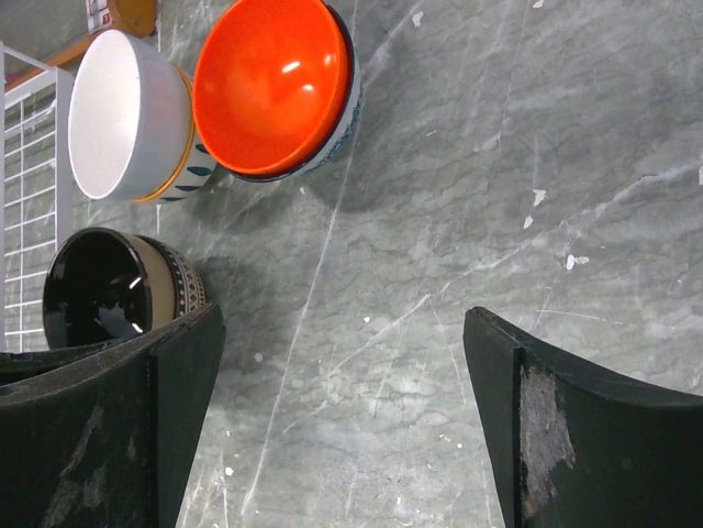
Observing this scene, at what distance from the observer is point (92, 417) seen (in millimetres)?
72

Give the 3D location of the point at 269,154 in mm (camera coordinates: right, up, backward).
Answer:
(-57, 67, -273)

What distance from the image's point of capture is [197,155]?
317 millimetres

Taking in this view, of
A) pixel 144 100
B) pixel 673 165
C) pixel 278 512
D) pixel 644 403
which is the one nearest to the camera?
pixel 644 403

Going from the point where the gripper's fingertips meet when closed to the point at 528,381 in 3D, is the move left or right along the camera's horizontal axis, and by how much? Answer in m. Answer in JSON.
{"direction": "right", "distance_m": 0.042}

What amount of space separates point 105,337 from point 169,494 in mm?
282

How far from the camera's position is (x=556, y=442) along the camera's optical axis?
0.09 meters

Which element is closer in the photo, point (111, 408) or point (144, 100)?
point (111, 408)

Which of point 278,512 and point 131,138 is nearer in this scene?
point 131,138

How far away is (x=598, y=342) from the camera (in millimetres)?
227

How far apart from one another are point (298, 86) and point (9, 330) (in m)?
0.48

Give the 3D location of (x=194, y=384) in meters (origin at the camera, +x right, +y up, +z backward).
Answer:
(-0.046, -0.034, -0.119)

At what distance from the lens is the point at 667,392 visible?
0.246 feet

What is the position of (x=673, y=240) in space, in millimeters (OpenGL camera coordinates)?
(158, 10, -215)

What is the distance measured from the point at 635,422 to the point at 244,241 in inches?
12.42

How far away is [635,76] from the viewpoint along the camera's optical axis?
22.8cm

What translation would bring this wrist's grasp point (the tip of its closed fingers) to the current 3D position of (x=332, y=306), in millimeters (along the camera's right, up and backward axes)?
(-16, -15, -155)

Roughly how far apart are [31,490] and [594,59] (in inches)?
11.36

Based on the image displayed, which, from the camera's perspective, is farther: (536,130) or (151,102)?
(151,102)

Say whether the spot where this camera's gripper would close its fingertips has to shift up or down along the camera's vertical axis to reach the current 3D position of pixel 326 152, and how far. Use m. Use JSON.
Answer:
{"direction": "up", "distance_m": 0.082}

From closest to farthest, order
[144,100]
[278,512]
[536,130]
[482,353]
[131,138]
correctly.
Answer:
[482,353] < [536,130] < [144,100] < [131,138] < [278,512]

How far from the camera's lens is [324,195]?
1.027 ft

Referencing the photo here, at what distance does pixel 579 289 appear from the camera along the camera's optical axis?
0.23 m

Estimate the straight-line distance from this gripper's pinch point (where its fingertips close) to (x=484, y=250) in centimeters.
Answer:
13.6

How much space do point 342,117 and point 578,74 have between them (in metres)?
0.14

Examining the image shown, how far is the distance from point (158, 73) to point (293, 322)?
0.636ft

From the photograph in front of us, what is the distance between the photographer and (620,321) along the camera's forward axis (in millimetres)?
223
